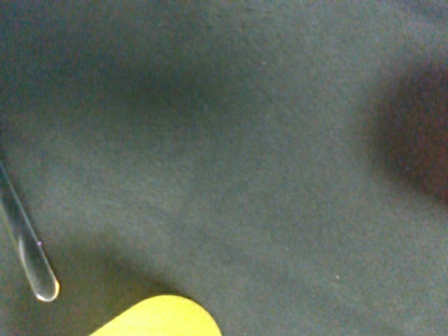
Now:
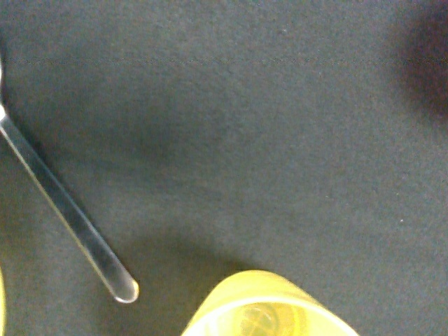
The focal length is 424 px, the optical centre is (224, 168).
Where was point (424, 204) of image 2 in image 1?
[364, 265]
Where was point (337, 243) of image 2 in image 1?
[269, 286]
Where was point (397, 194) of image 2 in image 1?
[339, 250]
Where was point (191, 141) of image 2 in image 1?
[145, 152]
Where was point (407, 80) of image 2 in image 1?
[373, 139]
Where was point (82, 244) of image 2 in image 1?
[13, 232]
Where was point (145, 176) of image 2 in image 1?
[91, 177]
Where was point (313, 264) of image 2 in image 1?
[240, 302]
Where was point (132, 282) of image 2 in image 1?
[54, 281]
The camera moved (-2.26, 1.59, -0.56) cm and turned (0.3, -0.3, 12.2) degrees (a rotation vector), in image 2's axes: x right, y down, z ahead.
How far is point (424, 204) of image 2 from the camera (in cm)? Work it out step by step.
In image 1: (364, 265)
Lens distortion: small
Corrected for the turn = (364, 265) rotated by (-0.3, 0.3, -12.2) degrees = (384, 235)
Parallax in x = 384 − 424 = -40 px
Pixels from centre = 384 − 224 = 160 px
Depth = (focal length × move right − pixels from centre × move ahead) / parallax = (424 × (-2.26) − 160 × (-0.56)) / (-40) = (-958.24 − (-89.6)) / (-40) = -868.64 / (-40) = 21.7 cm
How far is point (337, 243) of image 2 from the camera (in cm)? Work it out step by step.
In image 1: (269, 286)
Lens distortion: small
Corrected for the turn = (269, 286) rotated by (-0.3, 0.3, -12.2) degrees = (296, 276)
Parallax in x = 296 − 337 = -41 px
Pixels from centre = 296 − 224 = 72 px
Depth = (focal length × move right − pixels from centre × move ahead) / parallax = (424 × (-2.26) − 72 × (-0.56)) / (-41) = (-958.24 − (-40.32)) / (-41) = -917.92 / (-41) = 22.4 cm
